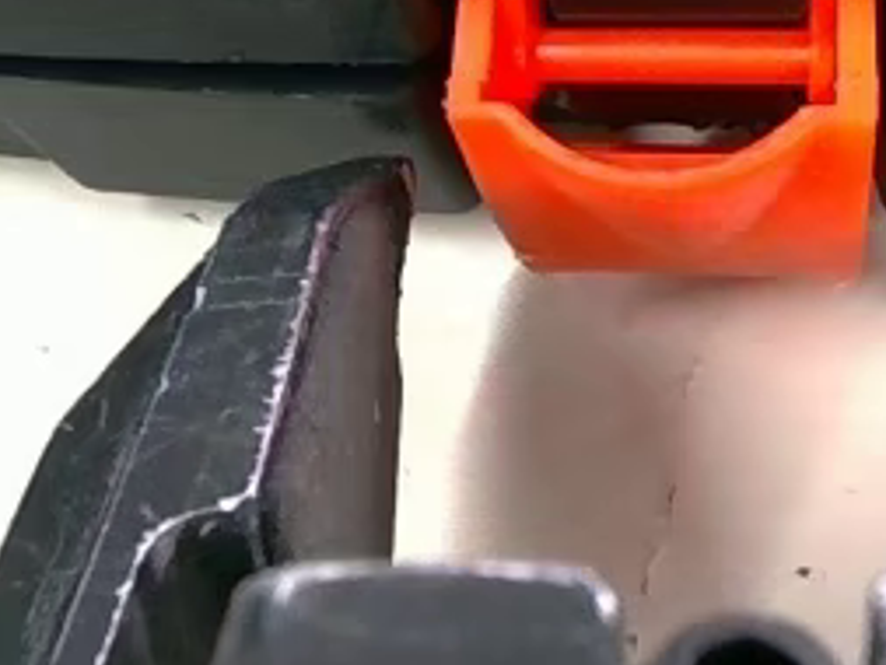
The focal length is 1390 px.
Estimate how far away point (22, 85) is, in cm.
10.6
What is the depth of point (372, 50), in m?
0.10
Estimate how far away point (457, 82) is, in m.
0.09
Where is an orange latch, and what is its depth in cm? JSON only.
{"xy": [768, 208], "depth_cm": 9.8}
